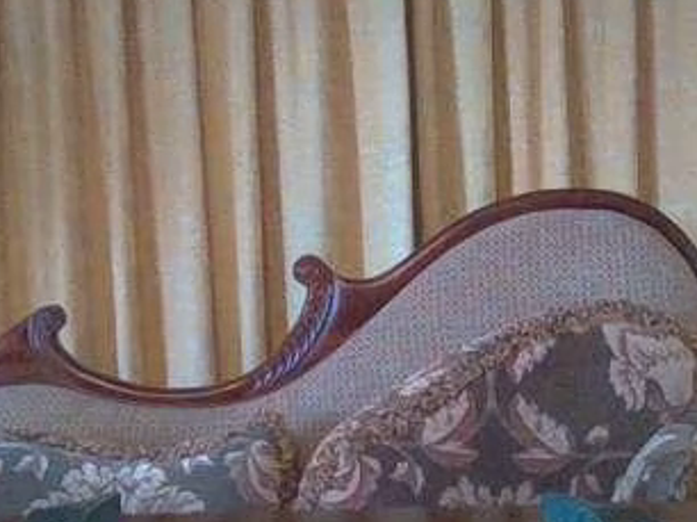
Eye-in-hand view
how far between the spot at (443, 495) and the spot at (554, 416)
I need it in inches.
9.2 in.
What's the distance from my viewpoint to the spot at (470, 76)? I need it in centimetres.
236.7 cm.
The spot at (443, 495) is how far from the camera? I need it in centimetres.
148.9 cm.
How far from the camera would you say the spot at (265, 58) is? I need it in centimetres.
234.7 cm.
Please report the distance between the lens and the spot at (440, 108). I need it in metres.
2.371 m.
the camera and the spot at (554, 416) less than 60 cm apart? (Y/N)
N.
